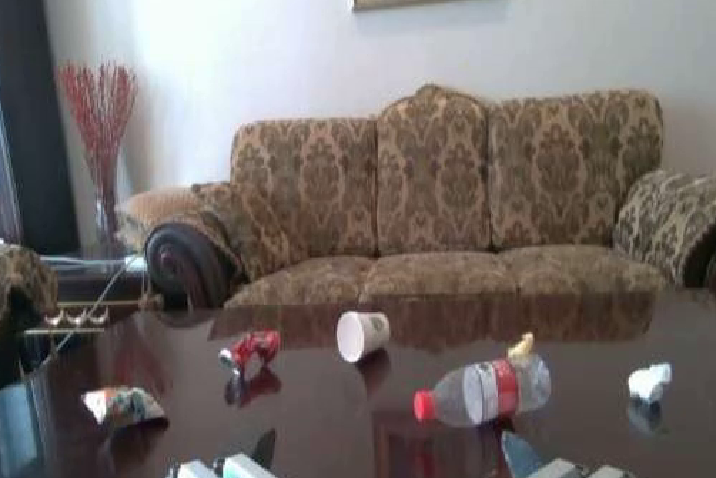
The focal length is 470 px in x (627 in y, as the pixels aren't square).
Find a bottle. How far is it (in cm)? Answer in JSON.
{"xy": [477, 393], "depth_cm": 66.8}
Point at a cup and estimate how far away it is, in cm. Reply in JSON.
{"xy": [362, 333], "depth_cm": 90.2}
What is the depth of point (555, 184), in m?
2.096
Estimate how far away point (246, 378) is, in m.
0.893
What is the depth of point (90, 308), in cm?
201.9
